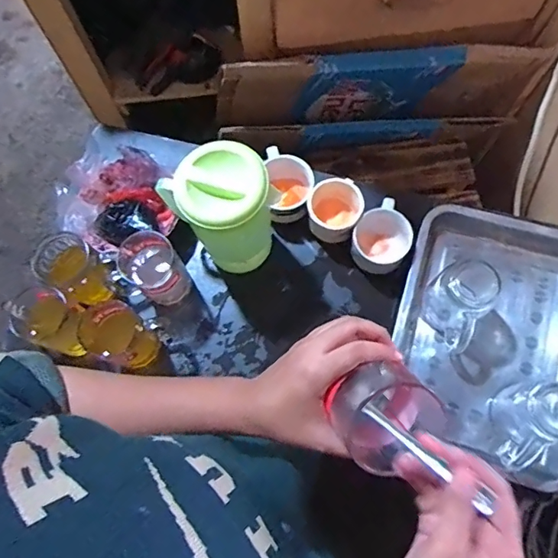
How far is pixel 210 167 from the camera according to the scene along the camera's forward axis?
0.59 m

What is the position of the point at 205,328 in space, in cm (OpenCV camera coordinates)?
(-11.0, 7.3, 74.4)

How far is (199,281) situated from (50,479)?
51.5 centimetres

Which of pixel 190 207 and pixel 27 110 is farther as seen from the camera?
pixel 27 110

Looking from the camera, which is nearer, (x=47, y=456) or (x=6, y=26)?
(x=47, y=456)

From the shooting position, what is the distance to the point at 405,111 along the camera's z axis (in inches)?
38.78

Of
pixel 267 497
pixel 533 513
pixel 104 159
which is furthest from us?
pixel 533 513

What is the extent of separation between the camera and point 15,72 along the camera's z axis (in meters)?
1.83

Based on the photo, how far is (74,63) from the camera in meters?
0.80

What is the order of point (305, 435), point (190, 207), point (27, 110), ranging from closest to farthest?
point (305, 435), point (190, 207), point (27, 110)

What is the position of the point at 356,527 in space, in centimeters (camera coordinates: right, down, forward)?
(10.2, 32.5, 65.4)

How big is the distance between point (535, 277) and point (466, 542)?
0.53 meters

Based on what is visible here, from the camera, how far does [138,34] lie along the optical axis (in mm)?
894

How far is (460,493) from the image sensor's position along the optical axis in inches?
12.54

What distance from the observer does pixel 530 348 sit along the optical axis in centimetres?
71.0

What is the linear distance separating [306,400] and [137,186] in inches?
20.02

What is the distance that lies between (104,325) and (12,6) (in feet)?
6.19

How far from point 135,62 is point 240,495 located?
84.3cm

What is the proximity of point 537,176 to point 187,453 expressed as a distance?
807mm

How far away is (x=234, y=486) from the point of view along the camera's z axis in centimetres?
32.8

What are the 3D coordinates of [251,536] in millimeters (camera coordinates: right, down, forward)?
(-17, 155, 300)

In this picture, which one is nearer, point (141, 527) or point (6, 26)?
point (141, 527)

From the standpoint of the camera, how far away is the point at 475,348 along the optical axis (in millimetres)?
707
